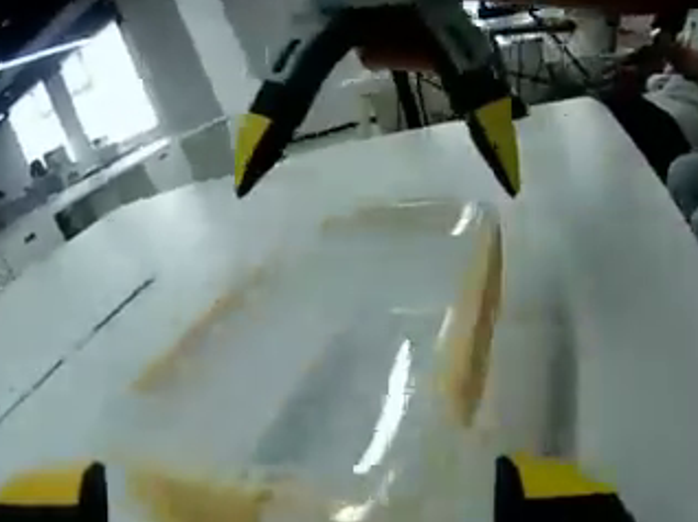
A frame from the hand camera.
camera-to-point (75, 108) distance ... 529 cm.
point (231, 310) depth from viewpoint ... 26 cm.
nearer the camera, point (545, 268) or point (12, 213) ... Point (545, 268).
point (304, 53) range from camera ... 26 cm.
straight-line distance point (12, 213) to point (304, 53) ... 384 cm.
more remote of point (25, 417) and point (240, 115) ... Point (240, 115).
